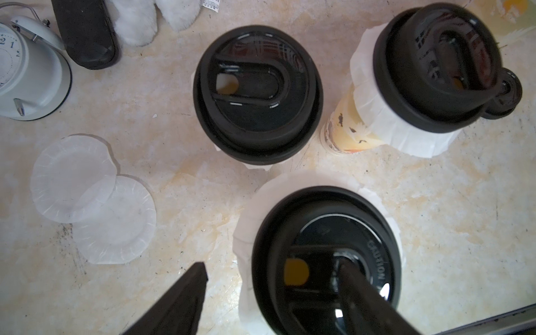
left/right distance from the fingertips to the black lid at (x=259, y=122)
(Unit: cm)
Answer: Left 0.7 cm.
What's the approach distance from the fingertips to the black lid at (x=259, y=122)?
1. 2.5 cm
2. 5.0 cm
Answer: 2
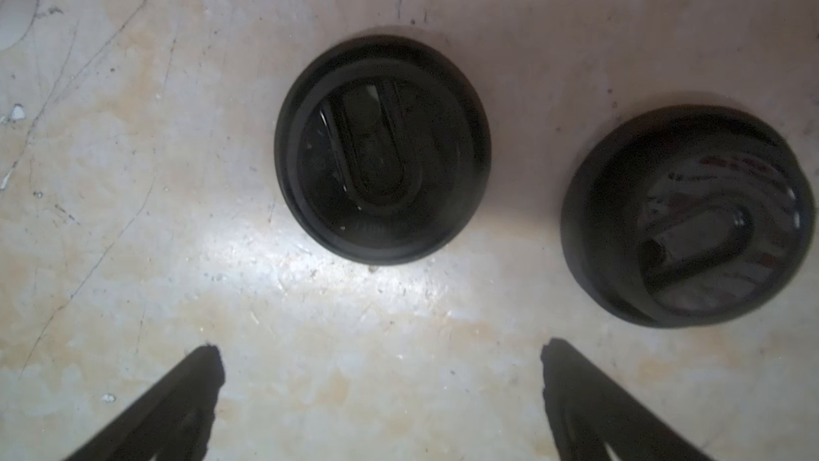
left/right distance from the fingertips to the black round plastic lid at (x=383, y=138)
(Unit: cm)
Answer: Right 0.1 cm.
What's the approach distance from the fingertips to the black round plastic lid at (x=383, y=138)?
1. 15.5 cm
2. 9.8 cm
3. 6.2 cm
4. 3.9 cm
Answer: 3
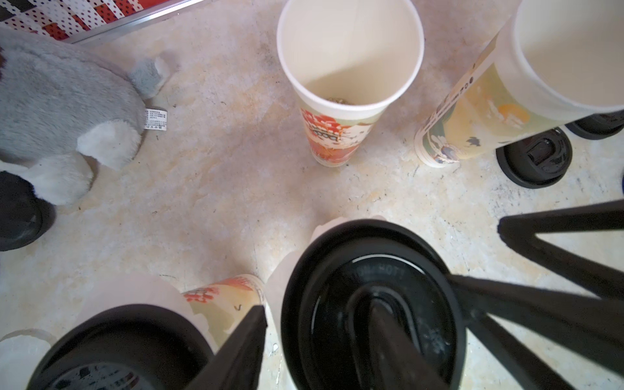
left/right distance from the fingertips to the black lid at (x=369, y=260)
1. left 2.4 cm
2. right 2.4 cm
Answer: 2
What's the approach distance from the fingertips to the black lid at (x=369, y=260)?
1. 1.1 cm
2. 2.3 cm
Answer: 1
